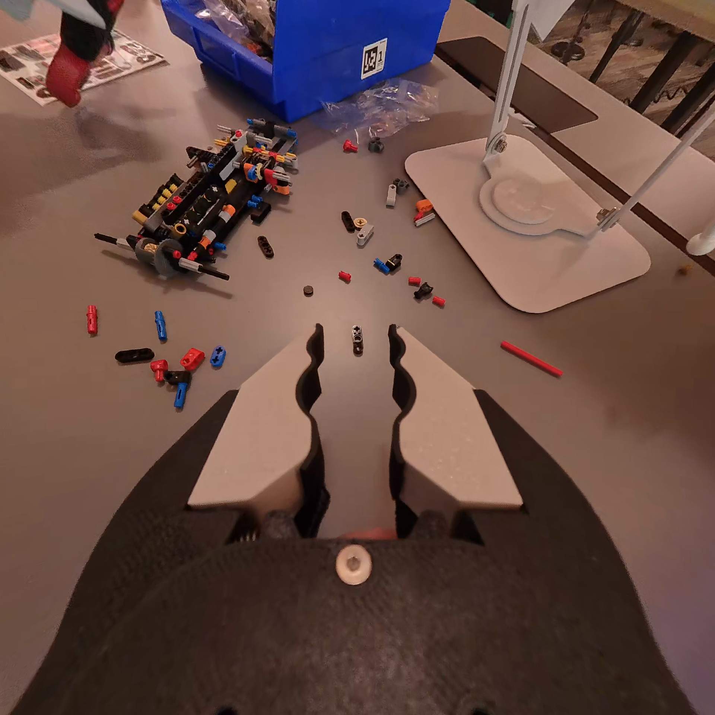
Operator: Can you see whether the bin at (348, 46) or the printed sheet at (128, 54) is farther from the camera? Answer in a sentence.
Robot: The printed sheet sits farther back.
Operator: How far back from the lens is the small black connector at (357, 339)? Tell me briefly.
Robot: About 227 millimeters.
Operator: Give the depth of the model at (209, 205) relative to the camera. Tell me briefly.
Robot: 242 millimeters or so.
Operator: How far off is the red axle at (531, 358) from whoever took this picture? Answer in a sentence.
Robot: The red axle at (531, 358) sits about 227 millimeters away.
